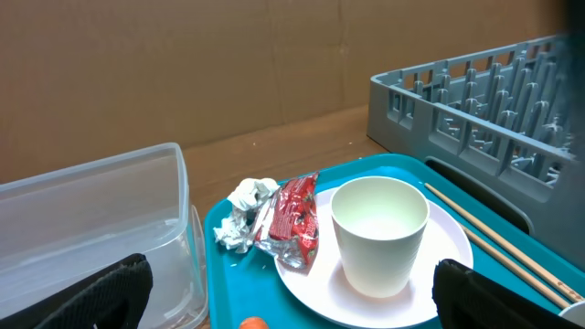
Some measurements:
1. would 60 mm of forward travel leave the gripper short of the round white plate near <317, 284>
yes
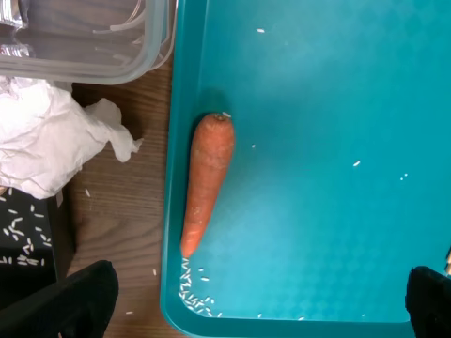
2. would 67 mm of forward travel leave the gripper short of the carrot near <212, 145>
yes
